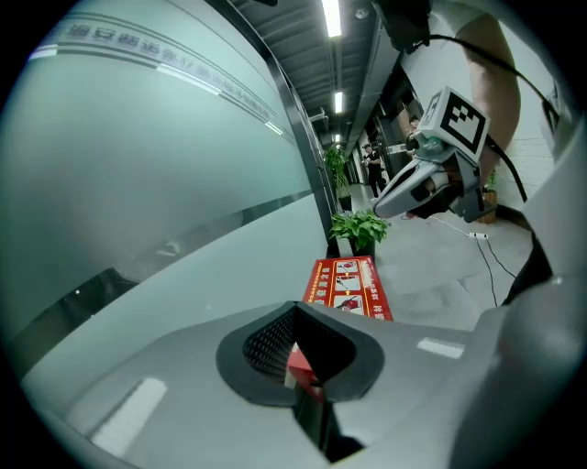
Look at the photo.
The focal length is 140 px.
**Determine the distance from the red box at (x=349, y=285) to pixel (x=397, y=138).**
605.8 centimeters

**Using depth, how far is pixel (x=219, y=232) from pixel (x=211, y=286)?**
11.3 centimeters

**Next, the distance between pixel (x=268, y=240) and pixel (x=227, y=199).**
18.9 centimeters

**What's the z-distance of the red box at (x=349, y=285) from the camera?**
32.5 centimeters

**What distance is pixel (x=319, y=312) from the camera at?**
9.0 centimeters

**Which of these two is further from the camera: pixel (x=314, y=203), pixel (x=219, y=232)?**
pixel (x=314, y=203)

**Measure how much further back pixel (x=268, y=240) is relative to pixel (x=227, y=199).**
13.4 centimeters

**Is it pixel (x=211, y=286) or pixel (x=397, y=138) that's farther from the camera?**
pixel (x=397, y=138)

